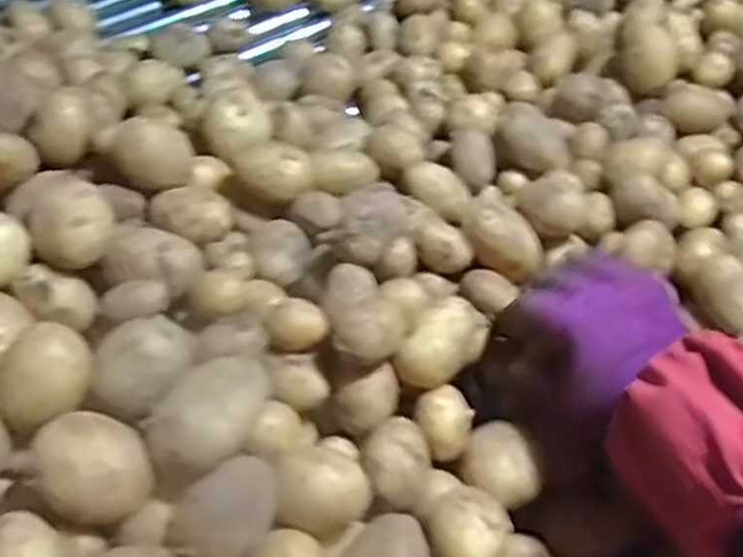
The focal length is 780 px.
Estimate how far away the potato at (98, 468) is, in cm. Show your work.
Endpoints: (33, 468), (152, 468)
True size ≈ 6.1 cm
Size in the image = 152 - 33 = 119 px
Distance from the camera = focal length * true size / size in the image = 780 * 6.1 / 119 = 40.0 cm
